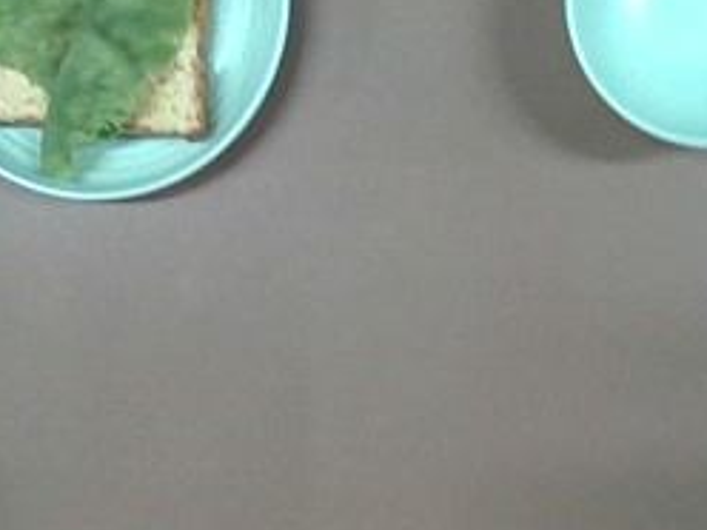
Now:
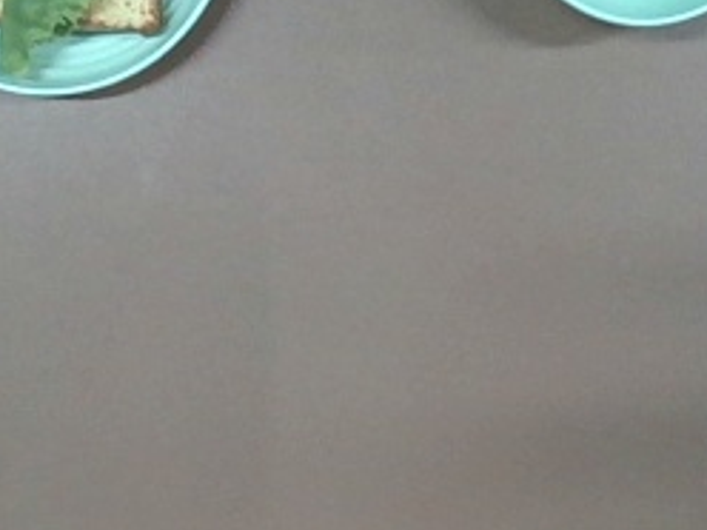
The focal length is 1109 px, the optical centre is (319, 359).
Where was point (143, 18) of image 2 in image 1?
[189, 124]
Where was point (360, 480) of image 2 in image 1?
out of view
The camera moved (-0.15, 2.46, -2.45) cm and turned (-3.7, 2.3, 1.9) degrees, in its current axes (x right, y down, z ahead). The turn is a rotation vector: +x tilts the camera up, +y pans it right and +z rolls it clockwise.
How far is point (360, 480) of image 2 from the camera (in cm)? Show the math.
Match in image 1: out of view, so can't triangulate
Estimated depth ≈ 63.0 cm
